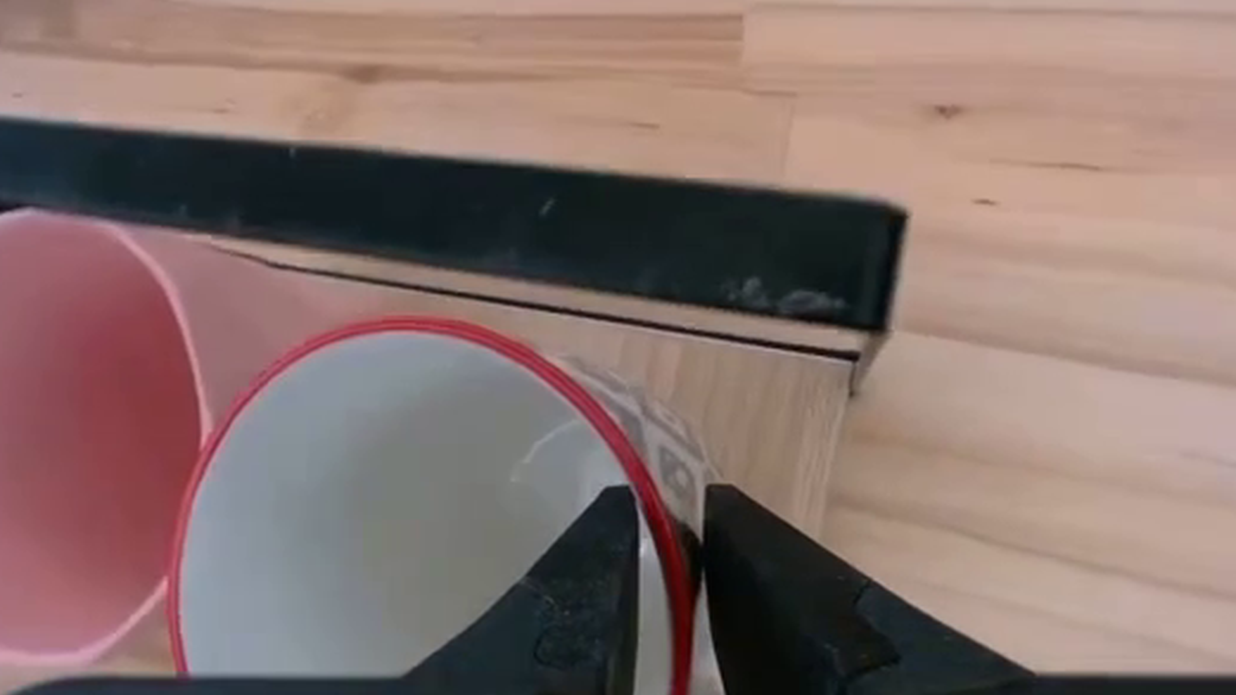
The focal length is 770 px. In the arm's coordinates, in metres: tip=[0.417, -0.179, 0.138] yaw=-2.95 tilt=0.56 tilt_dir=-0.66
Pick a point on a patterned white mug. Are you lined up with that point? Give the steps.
Patterned white mug: at (399, 546)
Where the gripper would land: (680, 513)
Gap right in the image: about -0.060 m
Gap up in the image: about -0.011 m
Image right, in the arm's axes = (cos(yaw), sin(yaw)) = (cos(-2.95), sin(-2.95)) = (-0.982, -0.190)
Image up, in the arm's axes = (-sin(yaw), cos(yaw)) = (0.190, -0.982)
Move = gap right * image right + gap up * image up = -0.060 * (-0.982, -0.190) + (-0.011) * (0.190, -0.982) = (0.057, 0.022) m
Goal = tip + move = (0.417, -0.179) + (0.057, 0.022) = (0.474, -0.157) m
Distance to move = sqrt(0.057^2 + 0.022^2) = 0.061 m
Lined up (within 0.02 m)? 0.061 >= 0.02, so no
